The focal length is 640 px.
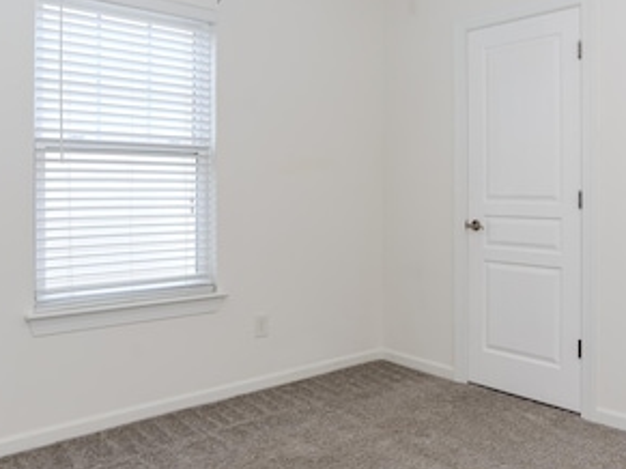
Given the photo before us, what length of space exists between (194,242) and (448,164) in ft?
5.19

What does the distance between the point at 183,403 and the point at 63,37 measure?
76.6 inches

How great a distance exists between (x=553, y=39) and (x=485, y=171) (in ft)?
2.74

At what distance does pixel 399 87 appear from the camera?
13.8 ft

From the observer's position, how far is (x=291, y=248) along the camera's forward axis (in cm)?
396

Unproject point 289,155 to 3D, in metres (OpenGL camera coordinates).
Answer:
(-0.13, 0.48, -3.90)

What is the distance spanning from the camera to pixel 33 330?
311 centimetres

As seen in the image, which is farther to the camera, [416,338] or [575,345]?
[416,338]

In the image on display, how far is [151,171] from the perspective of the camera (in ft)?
11.3

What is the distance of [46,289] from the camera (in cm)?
316

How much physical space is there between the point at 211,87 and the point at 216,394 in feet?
5.59

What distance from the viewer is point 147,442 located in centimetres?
316

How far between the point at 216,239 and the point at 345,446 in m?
1.33

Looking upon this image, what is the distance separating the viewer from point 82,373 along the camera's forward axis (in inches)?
129

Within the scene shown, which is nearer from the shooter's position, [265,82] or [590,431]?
[590,431]

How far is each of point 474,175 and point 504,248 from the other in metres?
0.48

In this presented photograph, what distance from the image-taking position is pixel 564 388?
331 centimetres

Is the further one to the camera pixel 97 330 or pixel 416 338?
pixel 416 338

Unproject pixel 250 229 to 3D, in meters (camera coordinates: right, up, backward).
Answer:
(-0.34, 0.04, -3.78)

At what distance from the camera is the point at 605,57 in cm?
302

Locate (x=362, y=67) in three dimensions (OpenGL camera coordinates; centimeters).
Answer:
(34, 112, -422)
